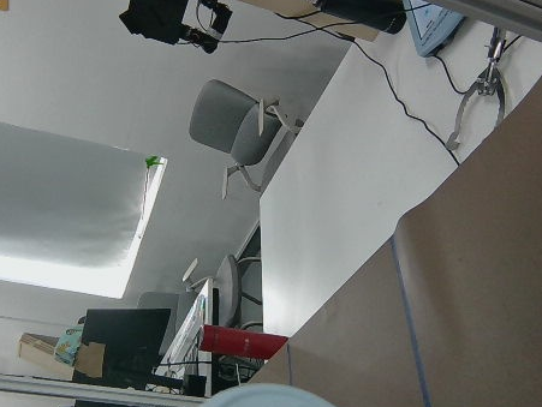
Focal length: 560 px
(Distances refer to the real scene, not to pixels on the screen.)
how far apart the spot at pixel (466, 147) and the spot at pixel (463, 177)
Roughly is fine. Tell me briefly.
Just about 19 cm.
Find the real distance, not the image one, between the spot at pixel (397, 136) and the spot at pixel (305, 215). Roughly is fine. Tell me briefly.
Around 42 cm, point to point.
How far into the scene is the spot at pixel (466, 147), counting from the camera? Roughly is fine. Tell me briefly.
I'd say 89 cm.
